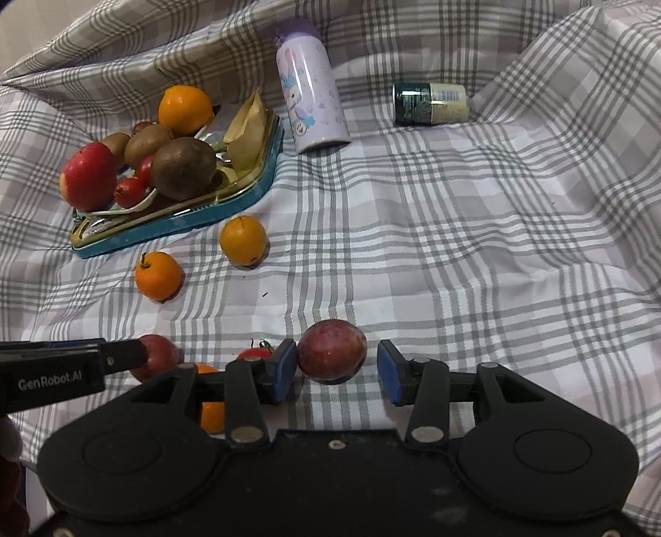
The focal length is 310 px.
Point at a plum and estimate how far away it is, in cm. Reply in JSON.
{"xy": [331, 347], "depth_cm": 13.7}
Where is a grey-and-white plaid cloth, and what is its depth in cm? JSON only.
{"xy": [506, 237], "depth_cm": 22.2}
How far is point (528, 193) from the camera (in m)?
0.249
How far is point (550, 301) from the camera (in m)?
0.178
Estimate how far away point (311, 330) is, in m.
0.146
